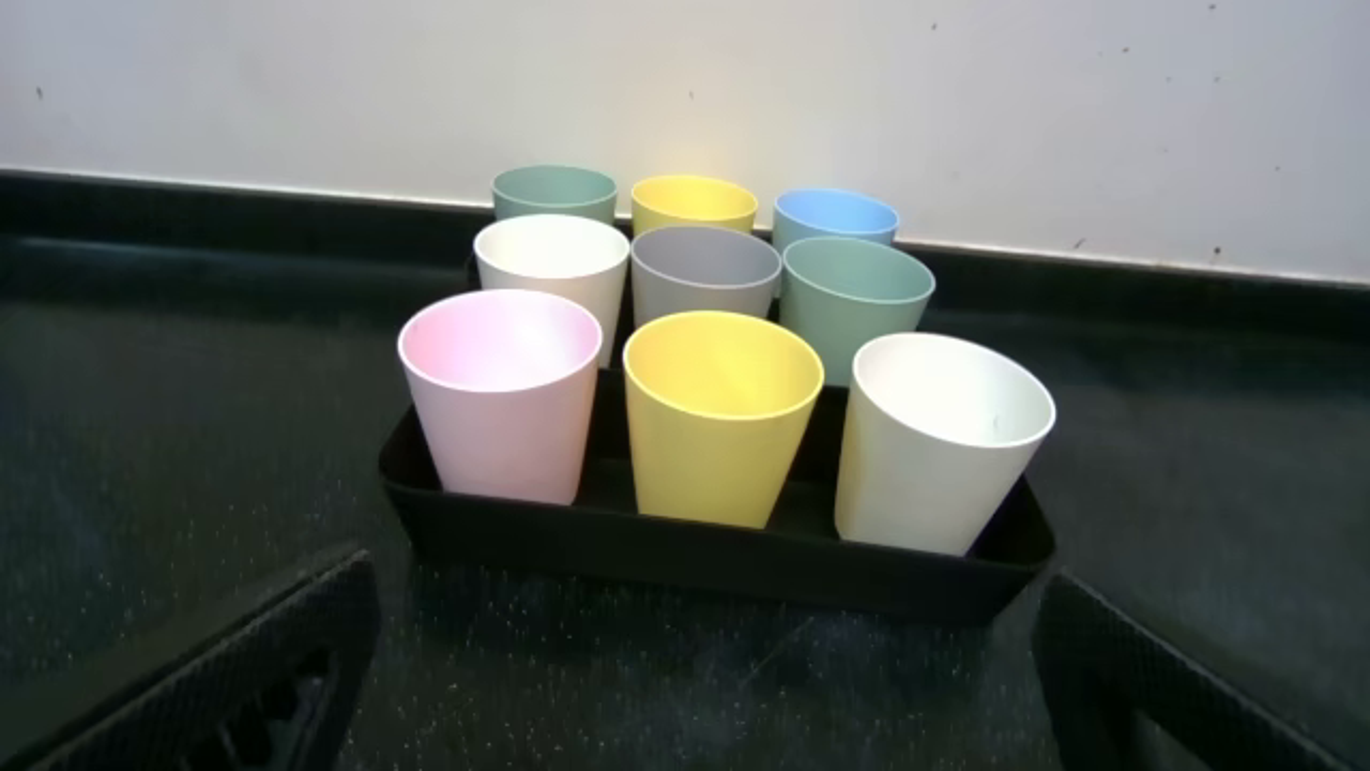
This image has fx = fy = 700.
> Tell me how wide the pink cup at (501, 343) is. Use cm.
6.7 cm
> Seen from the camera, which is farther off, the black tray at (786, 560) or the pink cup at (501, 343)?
the pink cup
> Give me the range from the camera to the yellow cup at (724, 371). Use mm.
299 mm
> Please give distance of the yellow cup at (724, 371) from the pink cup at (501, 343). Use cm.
9.6 cm
